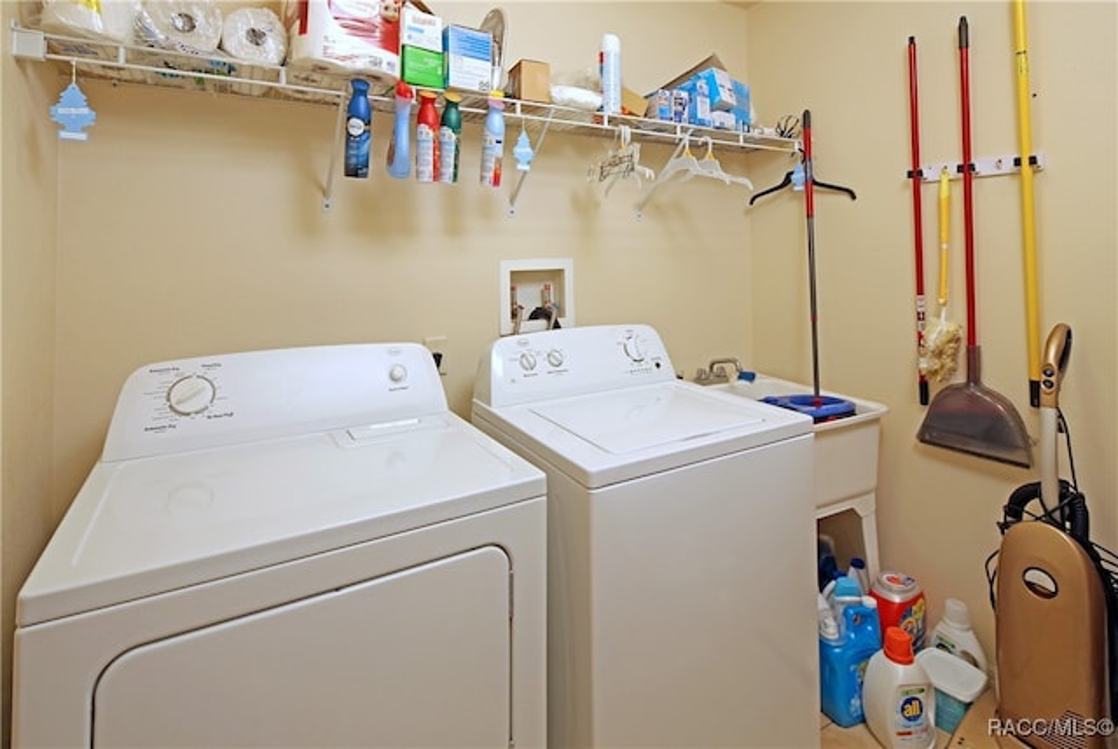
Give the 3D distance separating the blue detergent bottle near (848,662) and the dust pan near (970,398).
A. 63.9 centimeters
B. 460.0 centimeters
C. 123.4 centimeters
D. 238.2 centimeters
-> A
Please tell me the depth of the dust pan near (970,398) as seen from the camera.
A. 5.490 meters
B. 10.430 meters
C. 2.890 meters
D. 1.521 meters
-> D
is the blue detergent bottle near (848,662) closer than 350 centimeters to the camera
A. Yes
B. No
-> A
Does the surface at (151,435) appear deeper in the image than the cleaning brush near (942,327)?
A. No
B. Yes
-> A
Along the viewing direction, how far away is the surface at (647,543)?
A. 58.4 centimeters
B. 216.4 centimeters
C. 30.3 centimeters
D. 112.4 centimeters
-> D
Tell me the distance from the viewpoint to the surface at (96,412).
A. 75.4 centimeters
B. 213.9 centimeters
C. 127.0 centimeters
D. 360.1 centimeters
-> C
